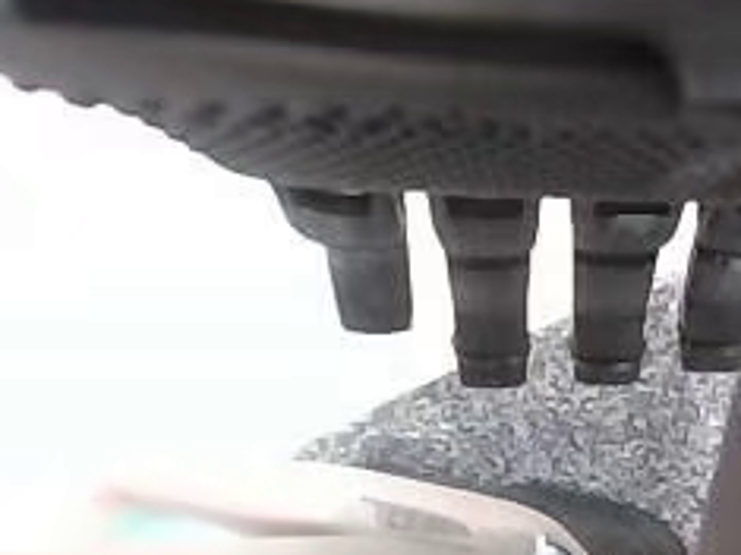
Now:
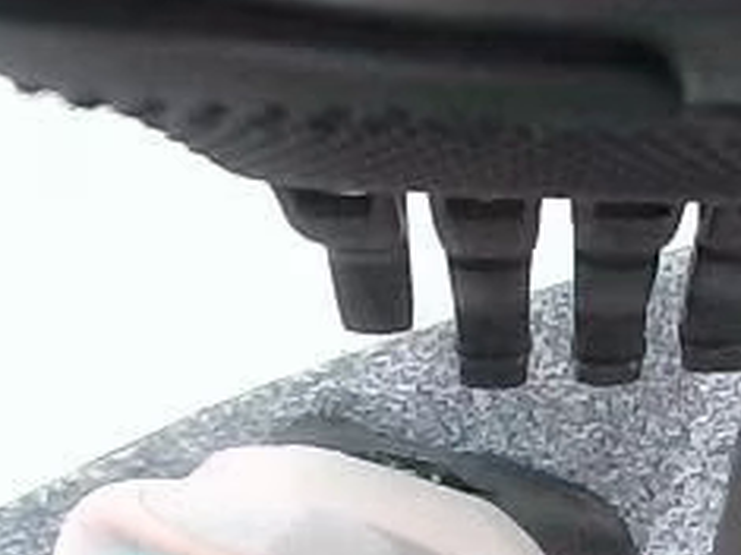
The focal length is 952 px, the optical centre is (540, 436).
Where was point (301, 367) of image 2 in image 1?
[343, 420]
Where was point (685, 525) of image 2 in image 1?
hidden
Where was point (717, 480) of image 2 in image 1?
out of view
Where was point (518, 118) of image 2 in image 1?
on the gripper
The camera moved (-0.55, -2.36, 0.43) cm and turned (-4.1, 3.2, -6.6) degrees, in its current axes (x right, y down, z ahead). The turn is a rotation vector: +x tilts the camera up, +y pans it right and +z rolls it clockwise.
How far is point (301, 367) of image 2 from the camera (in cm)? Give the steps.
Match in image 1: (343, 420)
Lens distortion: small
Without the rotation = (343, 420) rotated by (4.1, -3.2, 6.6) degrees = (293, 325)
Parallax in y = 325 - 367 = -42 px
Pixels from centre = 325 - 436 = -111 px
Depth = (focal length * move down - pixels from centre * move ahead) / parallax = (952 * (-2.36) - (-111) * 0.43) / (-42) = (-2246.72 - (-47.73)) / (-42) = -2198.99 / (-42) = 52.4 cm
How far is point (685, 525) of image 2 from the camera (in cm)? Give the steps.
Match in image 1: hidden, so can't triangulate
Depth by eye ~ 53.6 cm
